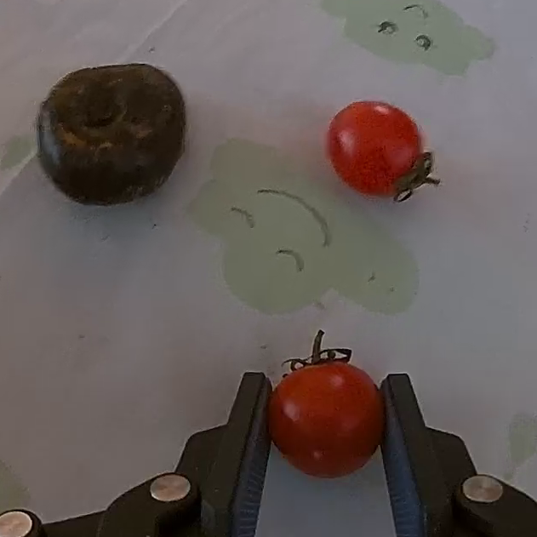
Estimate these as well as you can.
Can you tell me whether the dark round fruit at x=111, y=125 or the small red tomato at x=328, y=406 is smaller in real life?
the small red tomato

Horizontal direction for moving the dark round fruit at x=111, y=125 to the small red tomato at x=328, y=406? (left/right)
right

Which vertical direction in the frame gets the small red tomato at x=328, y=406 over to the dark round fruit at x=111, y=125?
up

